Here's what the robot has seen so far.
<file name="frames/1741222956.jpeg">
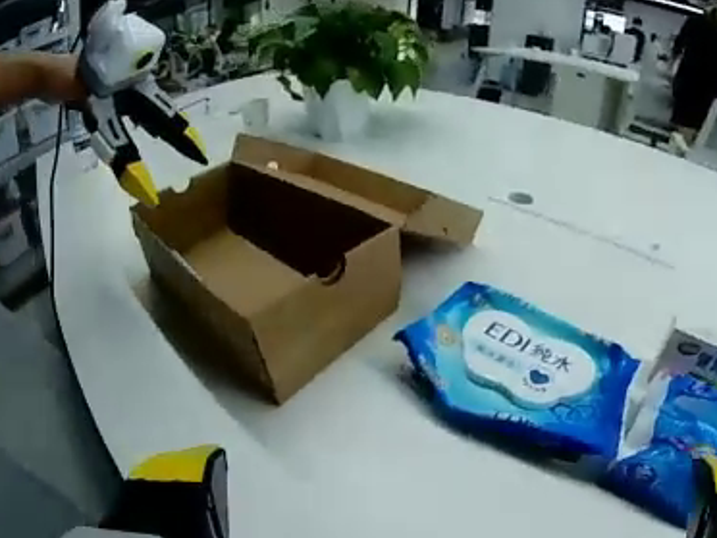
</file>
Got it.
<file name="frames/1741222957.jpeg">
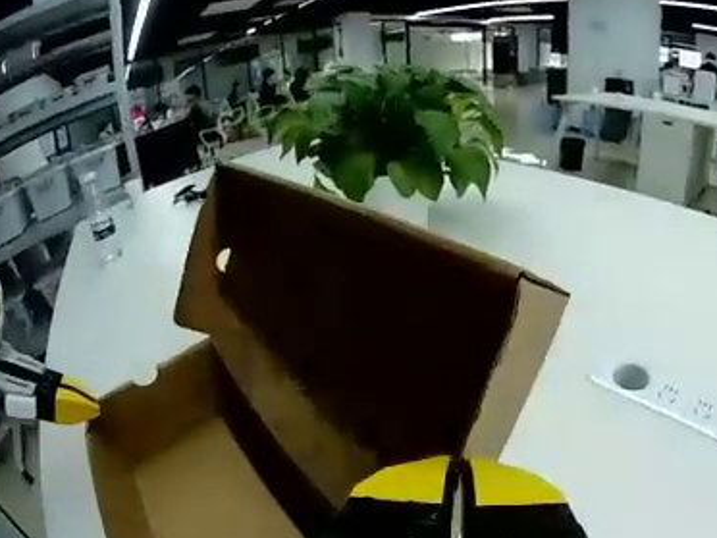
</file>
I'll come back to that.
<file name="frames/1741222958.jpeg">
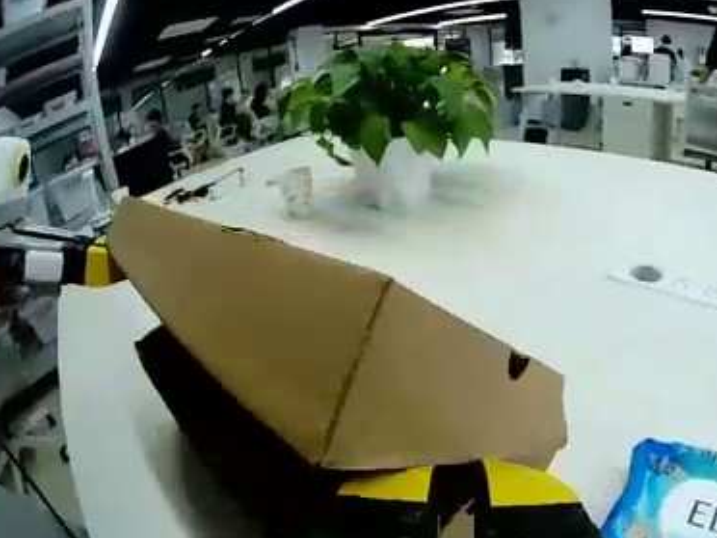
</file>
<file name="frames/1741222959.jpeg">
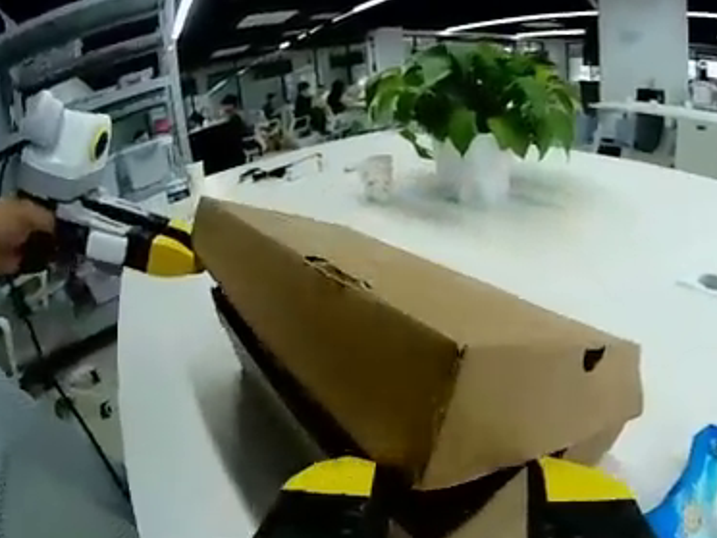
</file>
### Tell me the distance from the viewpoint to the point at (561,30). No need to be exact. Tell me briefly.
Estimated at 4854 millimeters.

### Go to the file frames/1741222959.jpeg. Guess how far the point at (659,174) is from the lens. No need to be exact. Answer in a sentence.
It's about 756 millimeters away.

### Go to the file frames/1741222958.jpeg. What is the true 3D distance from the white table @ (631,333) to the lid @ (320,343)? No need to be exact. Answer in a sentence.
That's roughly 349 millimeters.

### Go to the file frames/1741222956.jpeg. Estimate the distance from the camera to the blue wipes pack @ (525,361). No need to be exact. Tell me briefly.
Somewhere near 278 millimeters.

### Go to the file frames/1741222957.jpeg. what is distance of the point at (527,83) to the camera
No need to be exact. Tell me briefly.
Around 4996 millimeters.

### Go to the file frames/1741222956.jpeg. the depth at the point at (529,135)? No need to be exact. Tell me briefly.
834 millimeters.

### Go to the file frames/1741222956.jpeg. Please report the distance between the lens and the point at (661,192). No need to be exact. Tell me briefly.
588 millimeters or so.

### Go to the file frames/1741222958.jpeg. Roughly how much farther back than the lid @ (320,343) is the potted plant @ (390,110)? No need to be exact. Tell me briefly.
Around 511 millimeters, I think.

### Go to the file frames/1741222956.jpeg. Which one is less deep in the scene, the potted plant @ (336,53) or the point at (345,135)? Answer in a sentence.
The potted plant @ (336,53) is nearer the lens.

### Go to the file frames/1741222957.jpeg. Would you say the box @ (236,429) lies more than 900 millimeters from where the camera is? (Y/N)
N.

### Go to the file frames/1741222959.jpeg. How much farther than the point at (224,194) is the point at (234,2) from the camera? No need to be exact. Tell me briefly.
Estimated 3306 millimeters.

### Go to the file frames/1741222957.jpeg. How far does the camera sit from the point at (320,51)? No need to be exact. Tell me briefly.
Roughly 5911 millimeters from the viewpoint.

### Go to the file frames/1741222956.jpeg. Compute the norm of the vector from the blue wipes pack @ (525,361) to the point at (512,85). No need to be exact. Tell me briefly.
About 4835 millimeters apart.

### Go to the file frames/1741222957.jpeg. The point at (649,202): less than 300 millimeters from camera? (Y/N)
N.

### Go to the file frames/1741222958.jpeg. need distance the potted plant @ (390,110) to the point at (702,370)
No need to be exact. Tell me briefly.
Roughly 539 millimeters.

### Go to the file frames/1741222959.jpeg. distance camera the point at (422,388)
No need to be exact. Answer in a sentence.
I'd say 92 millimeters.

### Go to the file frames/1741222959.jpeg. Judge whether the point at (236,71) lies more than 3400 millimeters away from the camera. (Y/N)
Y.

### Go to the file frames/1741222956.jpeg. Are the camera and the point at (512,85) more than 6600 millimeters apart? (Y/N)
N.

